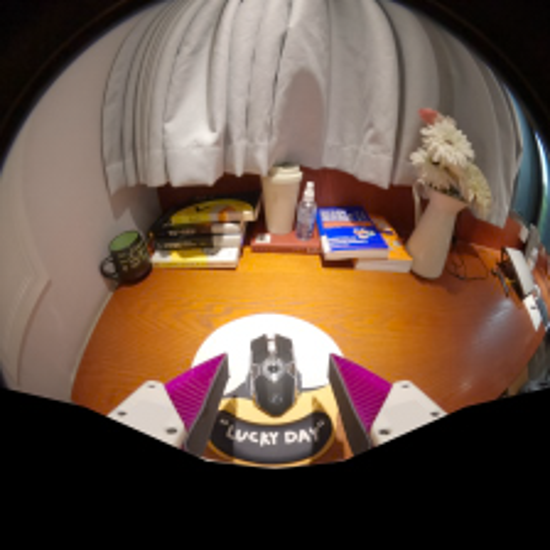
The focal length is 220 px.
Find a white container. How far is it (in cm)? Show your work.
Pixel: (283, 197)
Opposite edges: (263, 200), (295, 200)
Size in the image = 295 − 263 = 32 px
Physical size ≈ 7.1 cm
Depth = focal length × physical size ÷ size in the image = 220 × 7.1 ÷ 32 = 48.8 cm
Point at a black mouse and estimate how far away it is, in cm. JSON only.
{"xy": [273, 374], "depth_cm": 24.8}
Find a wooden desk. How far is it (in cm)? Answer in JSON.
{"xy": [148, 320], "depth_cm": 35.1}
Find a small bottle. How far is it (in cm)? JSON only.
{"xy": [308, 212], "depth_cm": 45.3}
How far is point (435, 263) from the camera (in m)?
0.414
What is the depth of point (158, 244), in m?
0.465
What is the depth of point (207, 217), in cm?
46.3
